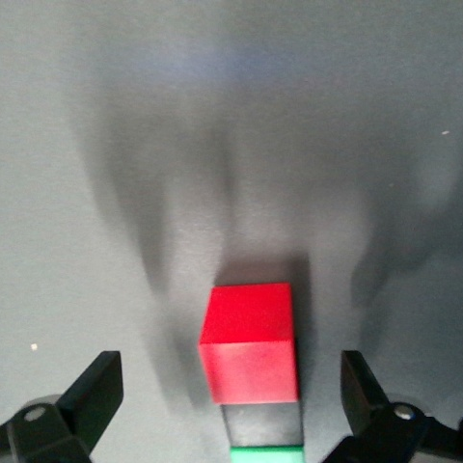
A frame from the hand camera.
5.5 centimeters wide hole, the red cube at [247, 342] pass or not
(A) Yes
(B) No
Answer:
A
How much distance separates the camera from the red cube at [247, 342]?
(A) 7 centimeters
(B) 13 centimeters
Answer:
B
